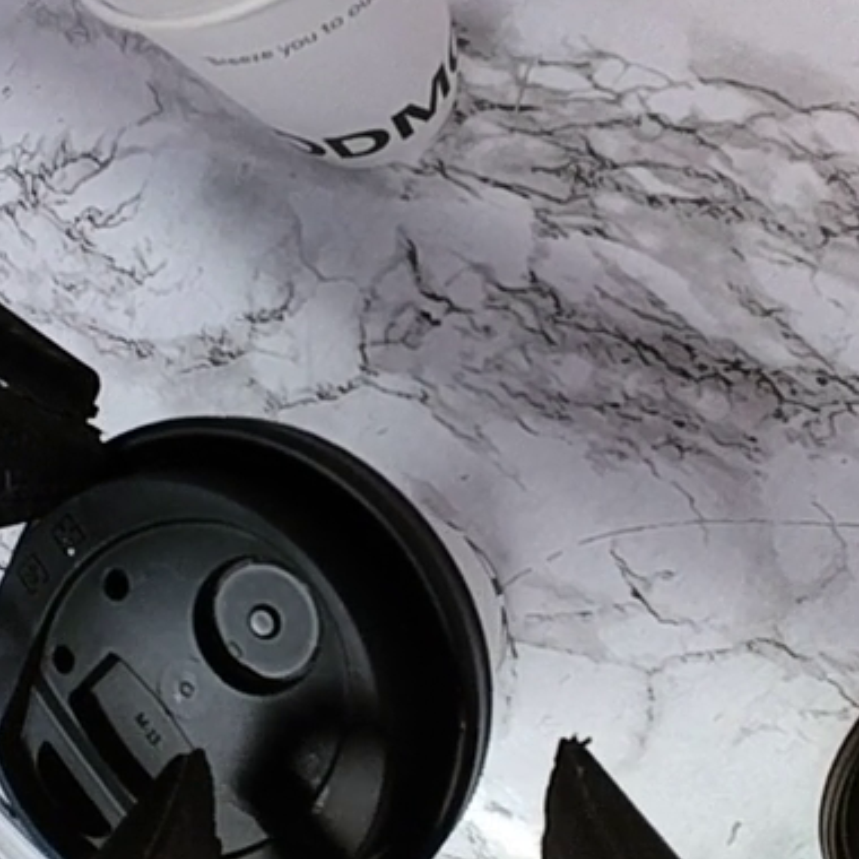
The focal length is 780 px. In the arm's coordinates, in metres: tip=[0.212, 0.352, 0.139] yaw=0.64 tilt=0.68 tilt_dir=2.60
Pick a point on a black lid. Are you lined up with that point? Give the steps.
Black lid: pixel (245, 604)
Where the gripper would land, going straight down: (382, 786)
Error right in the image ≈ -0.019 m
Error up in the image ≈ 0.024 m
Image right, in the arm's axes = (cos(yaw), sin(yaw)) = (cos(0.64), sin(0.64)) = (0.802, 0.597)
Image up, in the arm's axes = (-sin(yaw), cos(yaw)) = (-0.597, 0.802)
Move = error right × image right + error up × image up = -0.019 × (0.802, 0.597) + 0.024 × (-0.597, 0.802) = (-0.030, 0.008) m
Goal = tip + move = (0.212, 0.352) + (-0.030, 0.008) = (0.182, 0.360) m
Distance to move = √((-0.030)² + 0.008²) = 0.031 m
Lined up (within 0.02 m)? 0.031 ≥ 0.02, so no
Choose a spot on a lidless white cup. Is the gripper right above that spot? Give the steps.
Lidless white cup: pixel (315, 16)
Where the gripper would land, going straight down: (382, 786)
Error right in the image ≈ -0.021 m
Error up in the image ≈ 0.141 m
Image right, in the arm's axes = (cos(yaw), sin(yaw)) = (cos(0.64), sin(0.64)) = (0.802, 0.597)
Image up, in the arm's axes = (-sin(yaw), cos(yaw)) = (-0.597, 0.802)
Move = error right × image right + error up × image up = -0.021 × (0.802, 0.597) + 0.141 × (-0.597, 0.802) = (-0.101, 0.101) m
Goal = tip + move = (0.212, 0.352) + (-0.101, 0.101) = (0.111, 0.453) m
Distance to move = √((-0.101)² + 0.101²) = 0.143 m
Lined up (within 0.02 m)? 0.143 ≥ 0.02, so no
